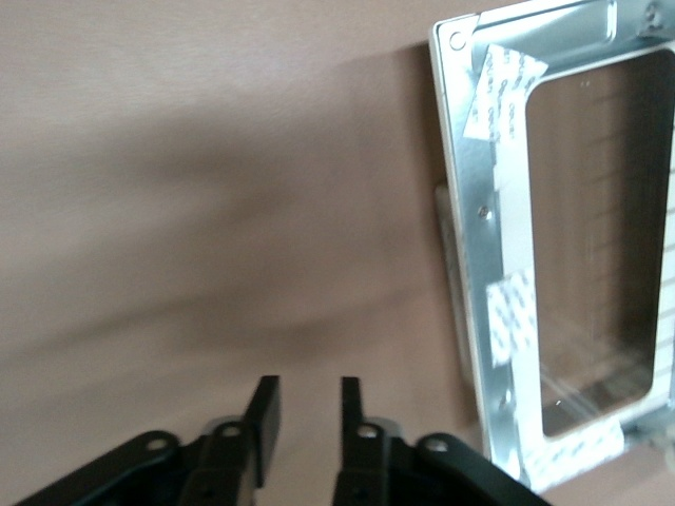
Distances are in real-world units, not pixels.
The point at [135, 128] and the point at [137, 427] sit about 0.150 m from each other.
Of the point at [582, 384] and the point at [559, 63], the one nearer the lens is the point at [559, 63].
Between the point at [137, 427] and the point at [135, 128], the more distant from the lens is the point at [137, 427].
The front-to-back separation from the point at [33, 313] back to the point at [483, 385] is 0.050 m.
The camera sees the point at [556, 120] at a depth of 0.233 m.
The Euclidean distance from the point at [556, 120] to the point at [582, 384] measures 0.202 m.
